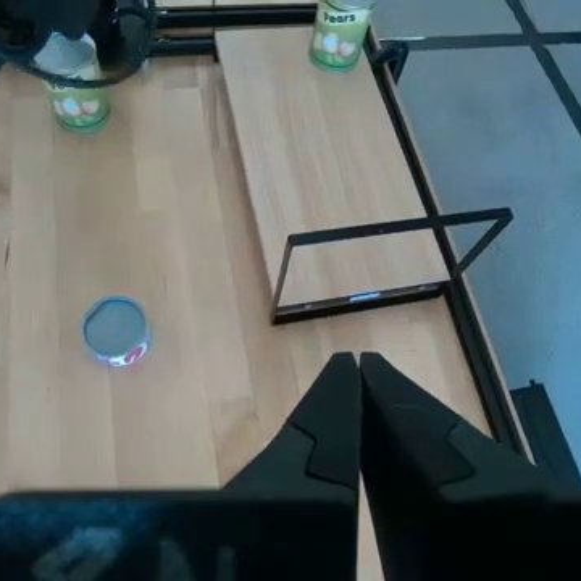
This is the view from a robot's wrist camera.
If you packed items into a bag while scanning the picture left to right, would the grey-topped can located at (115, 328) go in after the green-labelled can located at (344, 42)?
A) yes
B) no
Answer: B) no
Within the frame, could more equal-width items be lined up side by side to the left of the grey-topped can located at (115, 328) than to its right?
A) no
B) yes
Answer: A) no
